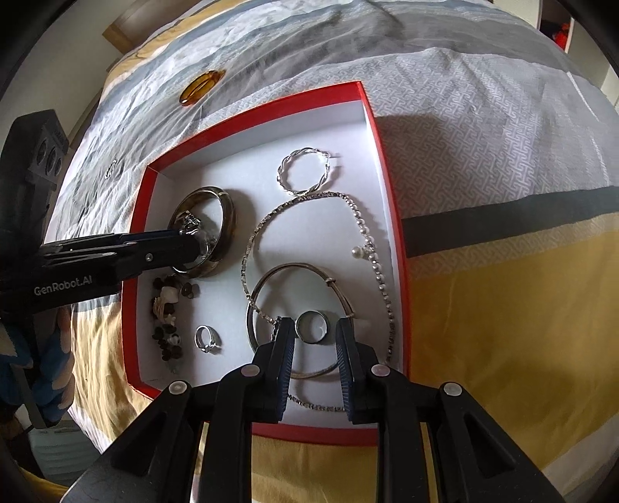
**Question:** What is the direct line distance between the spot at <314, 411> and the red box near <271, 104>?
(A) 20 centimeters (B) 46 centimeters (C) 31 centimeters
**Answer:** A

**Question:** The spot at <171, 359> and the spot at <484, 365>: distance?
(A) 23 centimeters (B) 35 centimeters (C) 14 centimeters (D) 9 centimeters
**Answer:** A

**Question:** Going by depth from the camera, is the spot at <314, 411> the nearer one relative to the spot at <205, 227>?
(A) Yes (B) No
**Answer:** A

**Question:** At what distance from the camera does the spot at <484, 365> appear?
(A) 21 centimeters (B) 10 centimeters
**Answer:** B

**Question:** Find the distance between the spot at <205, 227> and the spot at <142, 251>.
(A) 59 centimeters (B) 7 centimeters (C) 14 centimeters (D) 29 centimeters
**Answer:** B

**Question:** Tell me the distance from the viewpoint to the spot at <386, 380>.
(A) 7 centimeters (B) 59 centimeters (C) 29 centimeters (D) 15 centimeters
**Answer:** A

